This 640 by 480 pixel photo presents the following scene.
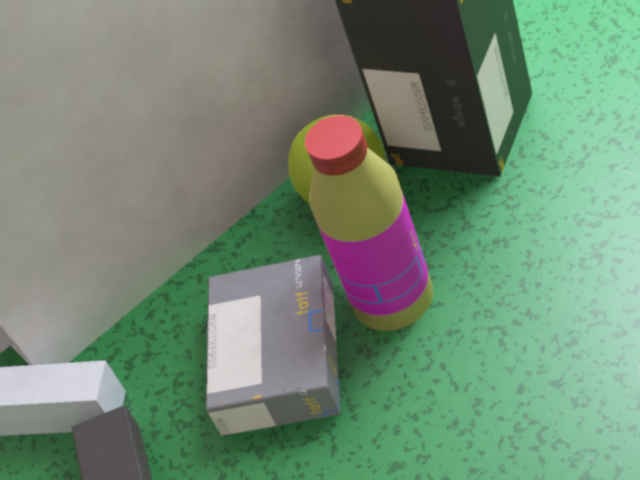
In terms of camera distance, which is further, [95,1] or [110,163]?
[110,163]

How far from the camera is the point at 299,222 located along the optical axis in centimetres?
87.9

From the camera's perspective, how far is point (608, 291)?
2.576 ft

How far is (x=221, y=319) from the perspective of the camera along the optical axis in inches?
31.79

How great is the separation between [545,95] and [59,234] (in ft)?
1.04

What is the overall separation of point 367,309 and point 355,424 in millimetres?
66

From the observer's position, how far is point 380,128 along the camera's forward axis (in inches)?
33.98

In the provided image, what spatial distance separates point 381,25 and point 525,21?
0.18 metres

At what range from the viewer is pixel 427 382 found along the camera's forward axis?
77.8 centimetres

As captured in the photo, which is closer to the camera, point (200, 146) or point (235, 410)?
point (235, 410)

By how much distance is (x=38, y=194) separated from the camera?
0.78 m

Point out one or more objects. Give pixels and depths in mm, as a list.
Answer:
- box (271,346): 786 mm

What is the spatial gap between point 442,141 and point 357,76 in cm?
8.4

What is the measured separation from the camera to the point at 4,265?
0.79 meters

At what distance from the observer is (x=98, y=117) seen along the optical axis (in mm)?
779

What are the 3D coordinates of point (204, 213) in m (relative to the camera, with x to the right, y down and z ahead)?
(-0.071, -0.016, 0.870)

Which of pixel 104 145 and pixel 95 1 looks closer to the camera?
pixel 95 1

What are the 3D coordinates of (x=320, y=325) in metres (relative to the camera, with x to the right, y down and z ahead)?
(0.000, 0.048, 0.786)
